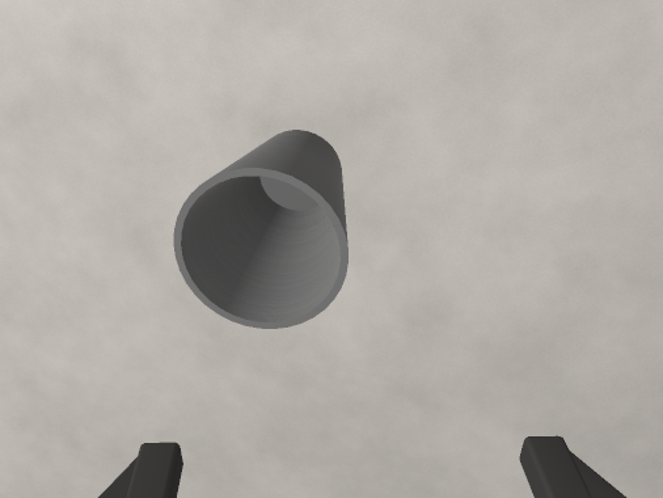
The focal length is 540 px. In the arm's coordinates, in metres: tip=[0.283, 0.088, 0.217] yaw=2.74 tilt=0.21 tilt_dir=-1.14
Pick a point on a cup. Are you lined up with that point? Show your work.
Cup: pixel (267, 233)
Going straight down, the gripper lands at: (372, 193)
Offset right in the picture: about -0.050 m
Offset up in the picture: about -0.010 m
Picture right, in the arm's axes = (cos(yaw), sin(yaw)) = (cos(2.74), sin(2.74)) = (-0.920, 0.391)
Picture up, in the arm's axes = (-sin(yaw), cos(yaw)) = (-0.391, -0.920)
Move = offset right * picture right + offset up * picture up = -0.050 * (-0.920, 0.391) + (-0.010) * (-0.391, -0.920) = (0.050, -0.010) m
Goal = tip + move = (0.283, 0.088) + (0.050, -0.010) = (0.333, 0.078) m
Distance to move = sqrt(0.050^2 + (-0.010)^2) = 0.051 m
Lined up (within 0.02 m)? 0.051 >= 0.02, so no
